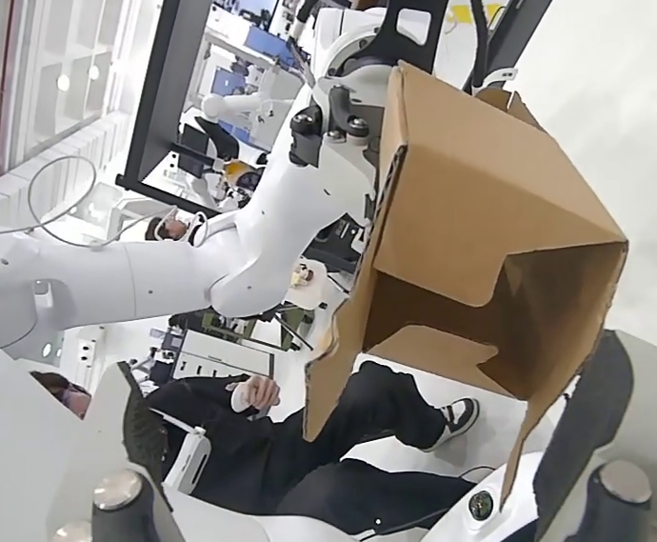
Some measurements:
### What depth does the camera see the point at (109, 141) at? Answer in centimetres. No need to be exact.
I'd estimate 539 centimetres.

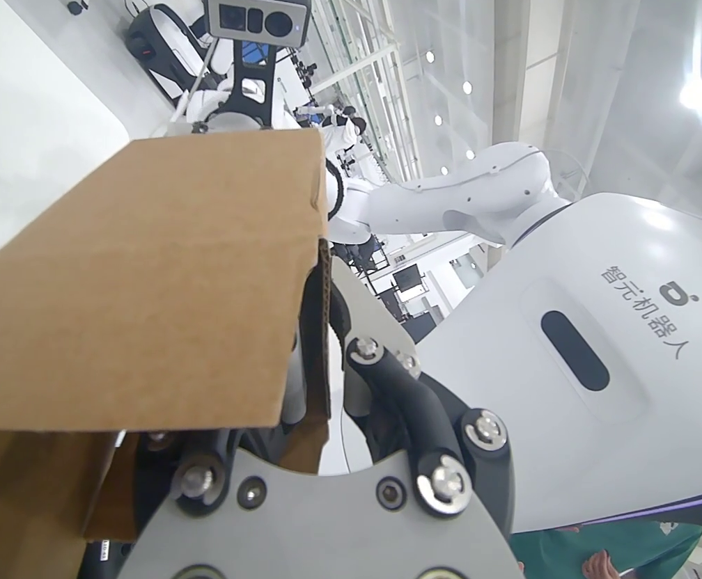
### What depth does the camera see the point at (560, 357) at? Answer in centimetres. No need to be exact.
I'd estimate 29 centimetres.

